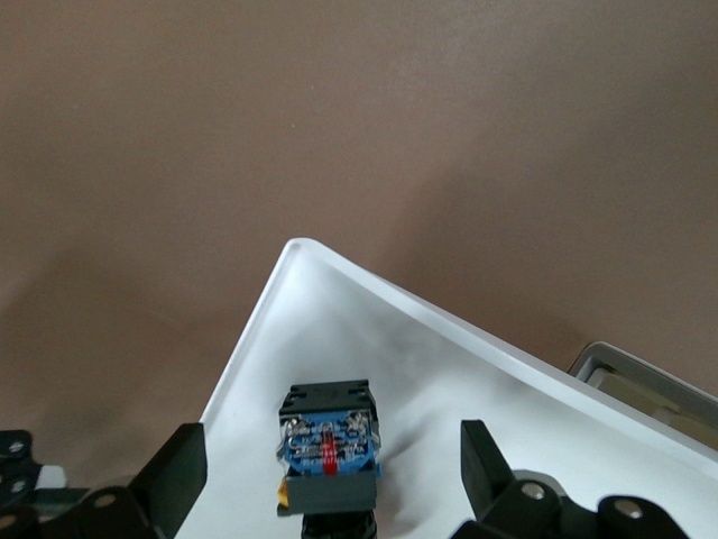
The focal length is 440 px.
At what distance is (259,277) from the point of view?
1.048 feet

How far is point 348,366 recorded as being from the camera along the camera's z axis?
188mm

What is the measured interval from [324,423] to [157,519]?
0.058m

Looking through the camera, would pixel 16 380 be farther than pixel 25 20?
Yes

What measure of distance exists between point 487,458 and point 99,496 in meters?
0.100

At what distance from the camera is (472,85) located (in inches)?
11.81

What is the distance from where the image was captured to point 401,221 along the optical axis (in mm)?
314

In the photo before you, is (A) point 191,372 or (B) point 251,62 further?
(A) point 191,372

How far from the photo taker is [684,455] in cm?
16.5

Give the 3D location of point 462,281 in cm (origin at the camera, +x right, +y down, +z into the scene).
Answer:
(7.4, 0.7, 32.0)

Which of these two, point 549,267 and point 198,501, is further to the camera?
point 549,267

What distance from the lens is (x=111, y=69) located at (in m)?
0.298

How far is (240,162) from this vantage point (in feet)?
1.008

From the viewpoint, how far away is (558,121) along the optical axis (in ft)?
0.995

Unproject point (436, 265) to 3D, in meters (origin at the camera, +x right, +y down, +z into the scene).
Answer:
(0.055, -0.004, 0.318)

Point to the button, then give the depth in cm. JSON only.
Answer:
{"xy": [327, 449], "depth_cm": 15.2}

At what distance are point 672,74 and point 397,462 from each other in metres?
0.317

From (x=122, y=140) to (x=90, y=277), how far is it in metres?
0.104
